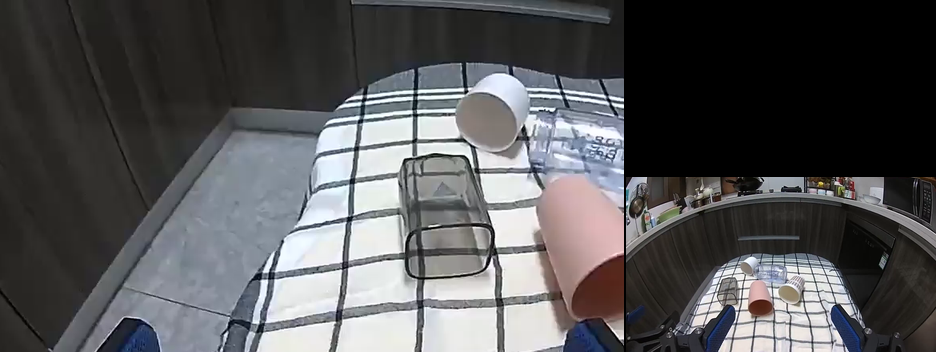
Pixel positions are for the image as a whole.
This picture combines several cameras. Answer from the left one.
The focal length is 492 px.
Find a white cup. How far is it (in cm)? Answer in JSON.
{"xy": [490, 112], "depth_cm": 47.3}
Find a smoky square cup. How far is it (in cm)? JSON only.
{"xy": [442, 223], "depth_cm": 41.2}
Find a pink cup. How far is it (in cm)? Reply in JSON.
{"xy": [594, 252], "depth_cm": 30.0}
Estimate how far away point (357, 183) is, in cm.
47.4
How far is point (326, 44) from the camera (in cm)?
118.3
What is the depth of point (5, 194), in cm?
65.4
